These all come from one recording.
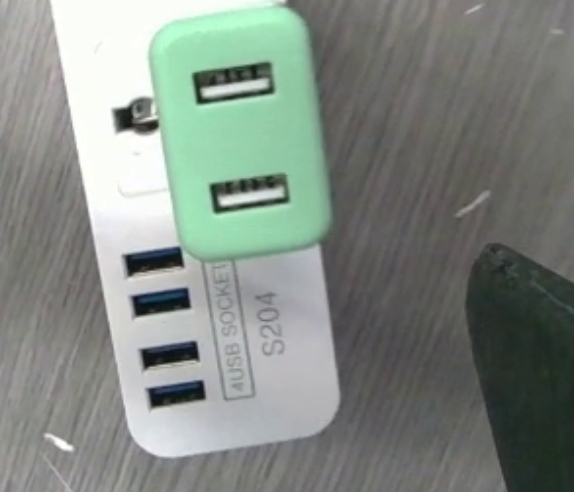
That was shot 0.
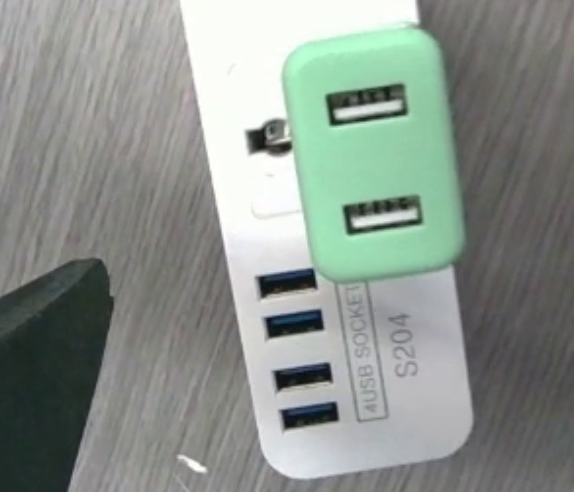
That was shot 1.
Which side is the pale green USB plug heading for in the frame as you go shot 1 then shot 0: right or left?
left
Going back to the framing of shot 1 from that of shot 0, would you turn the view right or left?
left
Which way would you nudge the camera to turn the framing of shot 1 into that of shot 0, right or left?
right
